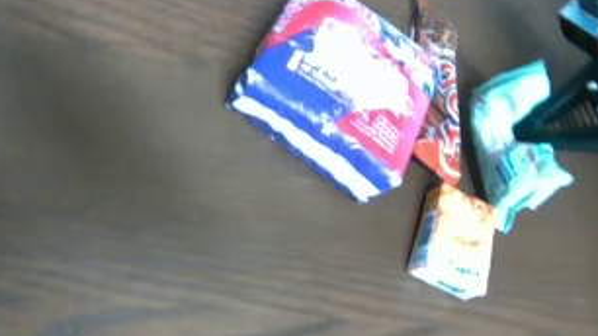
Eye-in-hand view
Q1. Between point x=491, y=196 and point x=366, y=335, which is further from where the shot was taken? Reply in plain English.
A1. My answer is point x=491, y=196.

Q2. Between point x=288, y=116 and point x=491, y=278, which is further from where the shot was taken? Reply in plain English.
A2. My answer is point x=491, y=278.

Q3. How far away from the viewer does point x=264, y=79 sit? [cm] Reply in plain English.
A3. Maybe 45 cm.

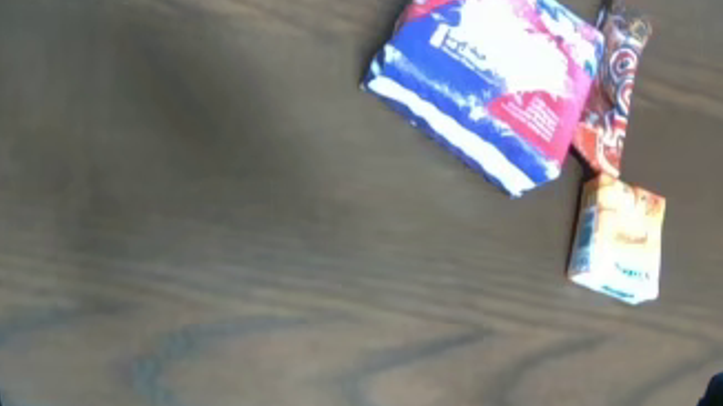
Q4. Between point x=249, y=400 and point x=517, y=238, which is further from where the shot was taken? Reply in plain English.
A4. My answer is point x=517, y=238.

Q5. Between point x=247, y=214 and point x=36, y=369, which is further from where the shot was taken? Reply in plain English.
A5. My answer is point x=247, y=214.

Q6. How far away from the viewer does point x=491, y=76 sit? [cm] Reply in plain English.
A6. Maybe 46 cm.

